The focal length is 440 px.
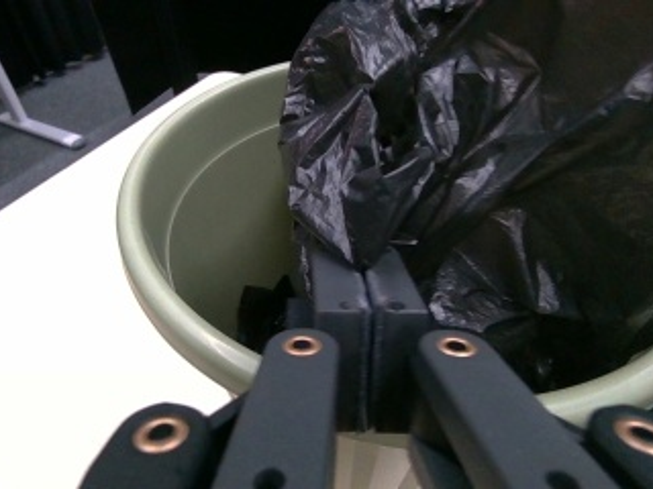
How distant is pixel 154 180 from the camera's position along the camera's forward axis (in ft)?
0.589

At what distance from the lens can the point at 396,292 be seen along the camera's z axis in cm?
8.5

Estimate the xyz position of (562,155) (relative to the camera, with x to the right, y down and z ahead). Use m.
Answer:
(0.051, -0.019, 0.098)

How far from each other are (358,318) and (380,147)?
0.143 feet

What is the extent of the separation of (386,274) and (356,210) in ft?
0.050

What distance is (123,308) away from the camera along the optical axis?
0.369 metres

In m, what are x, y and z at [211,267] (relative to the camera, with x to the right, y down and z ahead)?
(-0.062, 0.013, 0.236)

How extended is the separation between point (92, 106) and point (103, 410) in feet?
6.849

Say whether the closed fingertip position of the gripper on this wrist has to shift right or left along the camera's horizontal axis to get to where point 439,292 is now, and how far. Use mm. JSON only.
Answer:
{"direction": "right", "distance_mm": 23}

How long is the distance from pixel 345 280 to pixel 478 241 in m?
0.041

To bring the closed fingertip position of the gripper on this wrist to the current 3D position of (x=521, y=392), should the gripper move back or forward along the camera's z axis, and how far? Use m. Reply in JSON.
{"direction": "back", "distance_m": 0.053}

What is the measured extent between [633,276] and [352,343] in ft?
0.223

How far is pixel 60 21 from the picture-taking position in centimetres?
220.0

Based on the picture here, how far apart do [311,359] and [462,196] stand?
0.057m

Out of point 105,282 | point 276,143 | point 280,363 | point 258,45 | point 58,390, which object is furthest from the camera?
point 258,45

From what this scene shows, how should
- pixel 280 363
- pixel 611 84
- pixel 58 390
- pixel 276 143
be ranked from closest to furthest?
pixel 280 363 → pixel 611 84 → pixel 276 143 → pixel 58 390

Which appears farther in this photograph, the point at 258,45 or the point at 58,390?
the point at 258,45

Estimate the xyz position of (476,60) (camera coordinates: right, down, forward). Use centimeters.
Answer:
(3.6, -4.4, 10.6)

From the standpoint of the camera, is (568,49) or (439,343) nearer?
(439,343)

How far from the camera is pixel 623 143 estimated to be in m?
0.094

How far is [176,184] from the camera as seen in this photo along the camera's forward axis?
0.201m

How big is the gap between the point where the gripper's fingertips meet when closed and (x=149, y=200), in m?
0.100

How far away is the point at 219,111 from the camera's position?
0.734 feet

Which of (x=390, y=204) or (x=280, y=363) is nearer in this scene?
(x=280, y=363)

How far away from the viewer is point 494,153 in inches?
3.99

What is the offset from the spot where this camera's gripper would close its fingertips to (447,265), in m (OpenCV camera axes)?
(0.025, -0.002, 0.001)

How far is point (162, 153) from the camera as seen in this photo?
189 millimetres
